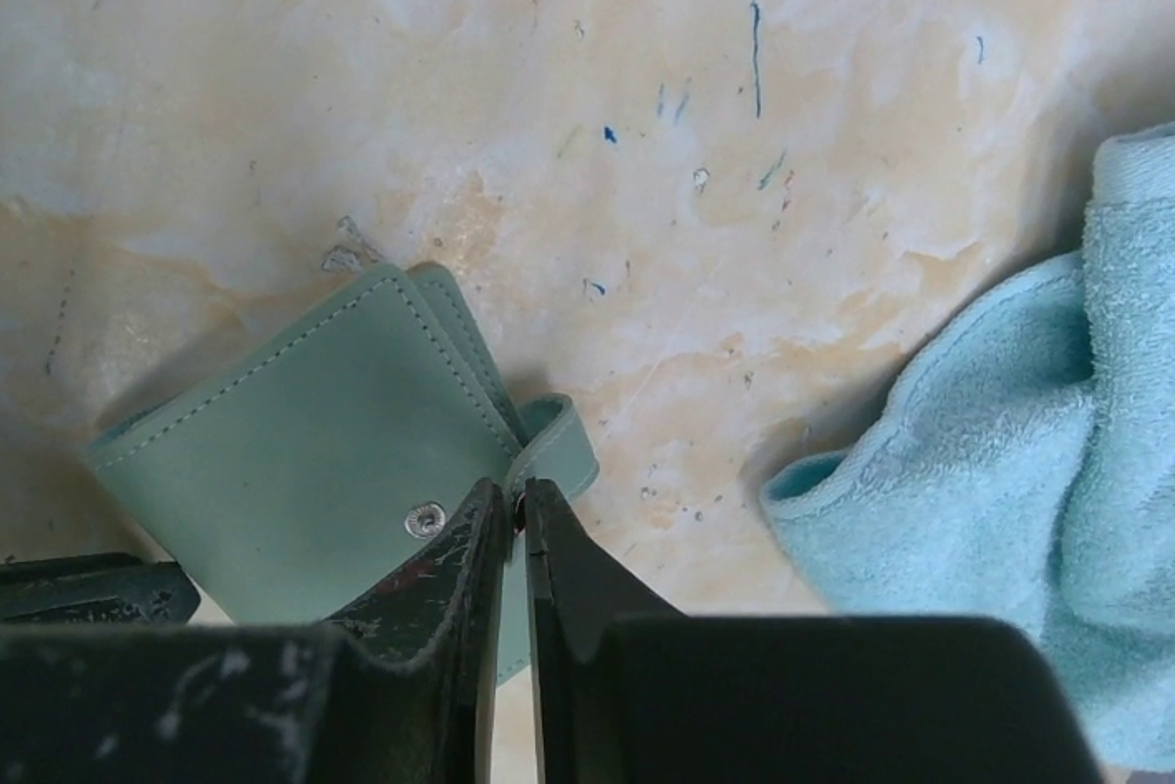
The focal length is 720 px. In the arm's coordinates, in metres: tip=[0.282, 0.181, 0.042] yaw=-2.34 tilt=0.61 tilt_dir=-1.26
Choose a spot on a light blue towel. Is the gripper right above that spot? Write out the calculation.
Light blue towel: pixel (1025, 503)
Spot straight below the gripper: (509, 478)
Error right in the image ~ 0.167 m
Error up in the image ~ -0.036 m
Image right, in the arm's axes = (cos(yaw), sin(yaw)) = (cos(-2.34), sin(-2.34)) = (-0.696, -0.718)
Image up, in the arm's axes = (-sin(yaw), cos(yaw)) = (0.718, -0.696)
Move = error right * image right + error up * image up = 0.167 * (-0.696, -0.718) + (-0.036) * (0.718, -0.696) = (-0.142, -0.095) m
Goal = tip + move = (0.282, 0.181) + (-0.142, -0.095) = (0.140, 0.086) m
Length of the move = sqrt((-0.142)**2 + (-0.095)**2) = 0.171 m
Lined up (within 0.02 m)? 0.171 >= 0.02, so no
